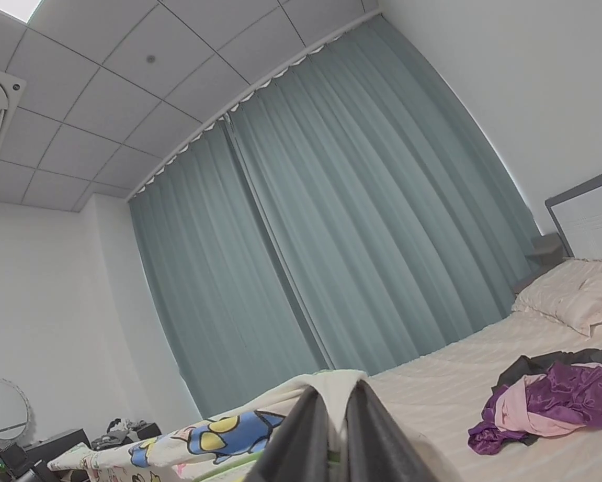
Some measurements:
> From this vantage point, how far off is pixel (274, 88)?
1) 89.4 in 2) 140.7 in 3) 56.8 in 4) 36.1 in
1
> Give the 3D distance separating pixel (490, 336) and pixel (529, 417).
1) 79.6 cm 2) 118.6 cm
1
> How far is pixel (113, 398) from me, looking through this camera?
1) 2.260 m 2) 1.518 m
1
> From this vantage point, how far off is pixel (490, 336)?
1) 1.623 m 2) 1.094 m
2
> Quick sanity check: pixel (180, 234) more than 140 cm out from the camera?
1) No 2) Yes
2
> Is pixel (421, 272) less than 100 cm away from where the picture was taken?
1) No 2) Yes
1
